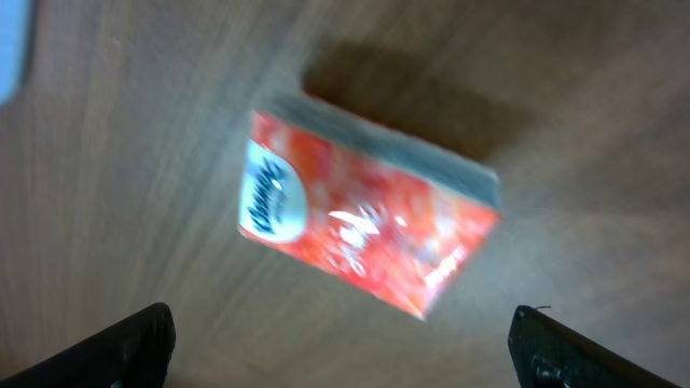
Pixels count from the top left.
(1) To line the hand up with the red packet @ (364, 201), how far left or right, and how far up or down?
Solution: 0.7 centimeters right, 2.8 centimeters up
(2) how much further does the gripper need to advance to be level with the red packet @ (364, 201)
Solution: about 1.8 centimeters
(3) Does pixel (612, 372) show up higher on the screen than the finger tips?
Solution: no
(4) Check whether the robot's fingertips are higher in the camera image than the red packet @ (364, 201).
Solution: no
